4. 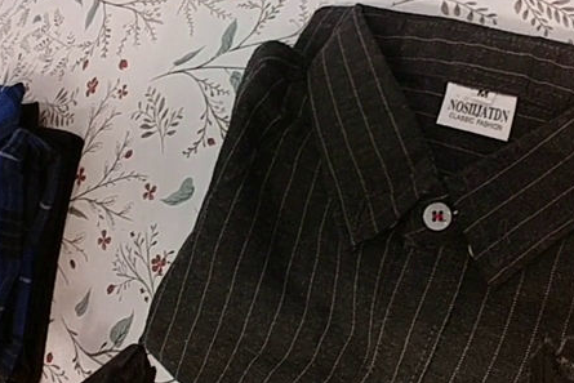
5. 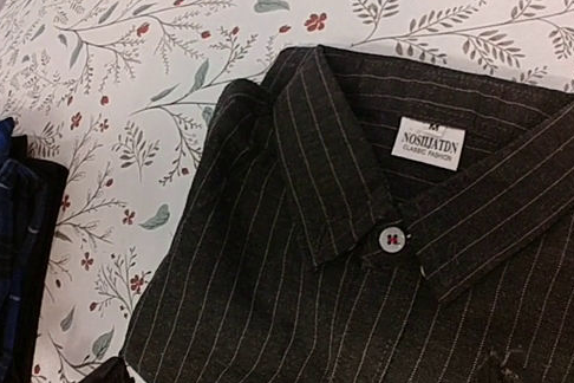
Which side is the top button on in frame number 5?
right
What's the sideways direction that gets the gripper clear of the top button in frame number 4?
left
